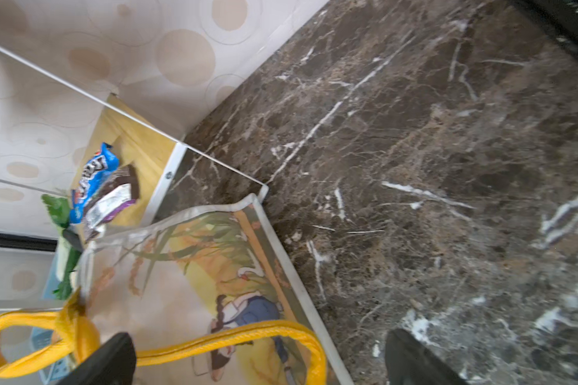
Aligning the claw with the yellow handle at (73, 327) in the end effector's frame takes 15.2 centimetres to the left and 9.9 centimetres down.
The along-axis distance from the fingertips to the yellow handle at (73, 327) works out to 8.6 centimetres.
